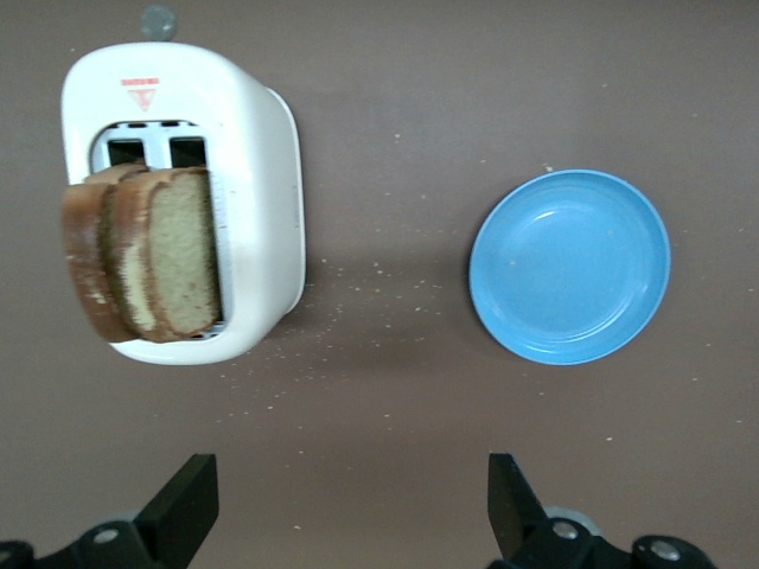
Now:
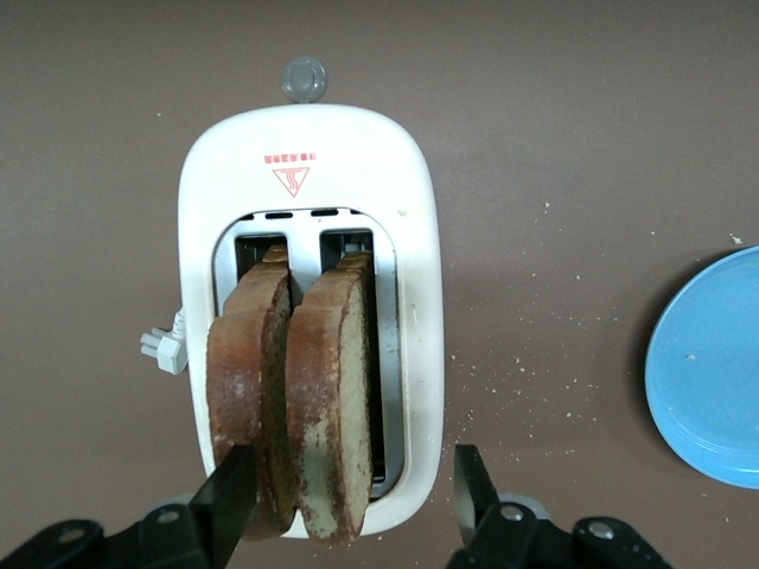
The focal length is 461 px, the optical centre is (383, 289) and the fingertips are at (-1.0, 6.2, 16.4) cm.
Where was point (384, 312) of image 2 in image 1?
[215, 198]
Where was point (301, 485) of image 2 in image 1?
[125, 289]
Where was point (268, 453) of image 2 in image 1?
[106, 270]
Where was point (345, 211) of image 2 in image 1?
[184, 123]
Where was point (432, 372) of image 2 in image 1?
[255, 245]
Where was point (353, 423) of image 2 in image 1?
[180, 267]
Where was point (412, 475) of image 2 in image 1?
[240, 316]
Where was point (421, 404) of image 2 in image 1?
[246, 265]
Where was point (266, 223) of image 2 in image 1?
[128, 131]
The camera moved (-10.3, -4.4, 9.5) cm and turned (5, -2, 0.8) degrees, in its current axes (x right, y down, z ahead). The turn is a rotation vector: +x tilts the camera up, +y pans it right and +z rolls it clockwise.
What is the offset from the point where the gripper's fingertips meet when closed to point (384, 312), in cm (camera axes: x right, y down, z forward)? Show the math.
In image 1: (215, 198)
Lens distortion: small
Corrected for the turn = (215, 198) rotated by (-5, 2, -0.8) degrees = (234, 242)
Shift in x = 234 - 384 = -150 px
Pixels from centre = 234 - 383 = -149 px
Depth = (focal length * move right - pixels from centre * move ahead) / shift = (461 * (-10.3) - (-149) * 9.5) / (-150) = (-4748.3 - (-1415.5)) / (-150) = -3332.8 / (-150) = 22.2 cm
Right of the camera = (x - centre x) * depth / focal length = (384 - 383) * 22.2 / 461 = 0.0 cm
Down from the camera = (y - centre y) * depth / focal length = (312 - 289) * 22.2 / 461 = 1.1 cm
Offset = (right, down, depth) - fingertips = (0.0, 1.1, 22.2) - (-1.0, 6.2, 16.4) = (1.0, -5.1, 5.8) cm
Between the fingers? no
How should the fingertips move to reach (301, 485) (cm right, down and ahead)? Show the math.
In image 1: (125, 289)
Lens distortion: small
Corrected for the turn = (125, 289) rotated by (-5, 2, -0.8) degrees = (145, 332)
Shift in x = 145 - 301 = -156 px
Pixels from centre = 145 - 383 = -238 px
Depth = (focal length * move right - pixels from centre * move ahead) / shift = (461 * (-10.3) - (-238) * 9.5) / (-156) = (-4748.3 - (-2261)) / (-156) = -2487.3 / (-156) = 15.9 cm
Right of the camera = (x - centre x) * depth / focal length = (301 - 383) * 15.9 / 461 = -2.8 cm
Down from the camera = (y - centre y) * depth / focal length = (485 - 289) * 15.9 / 461 = 6.8 cm
Offset = (right, down, depth) - fingertips = (-2.8, 6.8, 15.9) - (-1.0, 6.2, 16.4) = (-1.8, 0.6, -0.5) cm
Between the fingers? yes
